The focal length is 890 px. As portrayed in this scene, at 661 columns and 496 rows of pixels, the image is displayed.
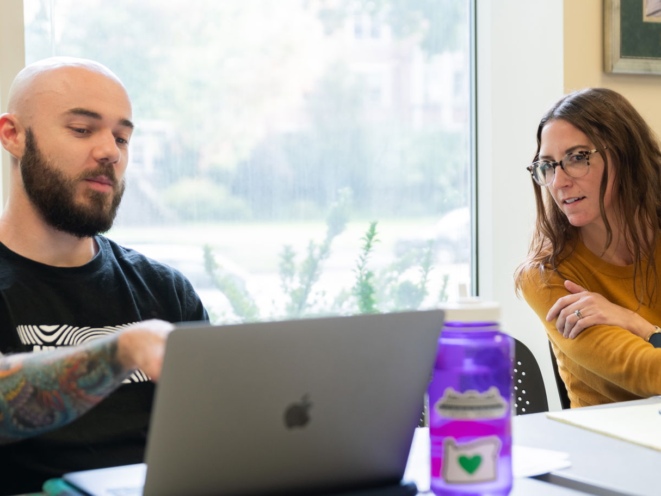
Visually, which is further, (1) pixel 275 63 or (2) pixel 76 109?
(1) pixel 275 63

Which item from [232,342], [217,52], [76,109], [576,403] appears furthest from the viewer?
[217,52]

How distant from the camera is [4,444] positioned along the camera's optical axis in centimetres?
128

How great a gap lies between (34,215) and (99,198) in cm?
11

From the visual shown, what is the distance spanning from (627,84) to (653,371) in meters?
1.30

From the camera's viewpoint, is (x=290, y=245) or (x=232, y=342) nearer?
(x=232, y=342)

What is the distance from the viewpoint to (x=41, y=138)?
1.59m

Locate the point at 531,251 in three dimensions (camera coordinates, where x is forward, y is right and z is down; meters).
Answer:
(2.10, 0.48, 0.01)

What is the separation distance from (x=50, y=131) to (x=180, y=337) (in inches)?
37.5

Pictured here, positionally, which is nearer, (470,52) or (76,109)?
(76,109)

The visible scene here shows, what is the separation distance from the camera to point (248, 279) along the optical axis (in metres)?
2.58

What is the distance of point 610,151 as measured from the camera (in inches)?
79.1

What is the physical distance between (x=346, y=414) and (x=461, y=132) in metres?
2.12

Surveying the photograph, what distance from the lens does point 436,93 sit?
283 cm

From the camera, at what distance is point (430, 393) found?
0.93 meters

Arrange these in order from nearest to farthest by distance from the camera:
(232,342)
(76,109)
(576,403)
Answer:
(232,342)
(76,109)
(576,403)

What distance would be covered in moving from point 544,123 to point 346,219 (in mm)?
803

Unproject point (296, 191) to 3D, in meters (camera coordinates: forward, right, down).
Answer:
(2.64, -0.10, -0.17)

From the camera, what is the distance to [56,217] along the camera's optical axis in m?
1.56

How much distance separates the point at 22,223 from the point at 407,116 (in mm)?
1495

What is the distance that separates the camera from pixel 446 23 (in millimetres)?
2833

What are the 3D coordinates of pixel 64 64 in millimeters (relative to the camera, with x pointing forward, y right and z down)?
(1613, -478, -329)

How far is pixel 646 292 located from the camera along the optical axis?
1.97m
